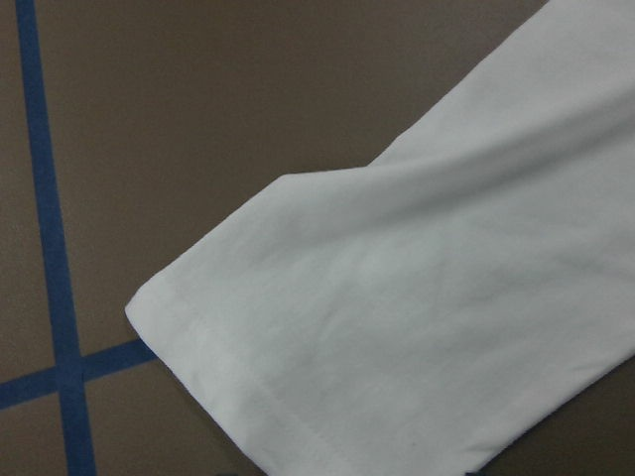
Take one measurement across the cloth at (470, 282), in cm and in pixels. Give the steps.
Physical span ≈ 12.1 cm
Edge pixels: (378, 157), (560, 404)
Span in pixels = √((560 - 378)² + (404 - 157)²) = 307 px
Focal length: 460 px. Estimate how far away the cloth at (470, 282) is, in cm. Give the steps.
Distance = focal length × physical span / span in pixels = 460 × 12.1 / 307 = 18.1 cm
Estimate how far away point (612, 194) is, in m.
0.195
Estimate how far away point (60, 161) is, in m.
0.212
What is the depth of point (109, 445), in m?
0.170
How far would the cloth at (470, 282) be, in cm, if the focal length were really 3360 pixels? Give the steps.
Distance = focal length × physical span / span in pixels = 3360 × 12.1 / 307 = 132.4 cm
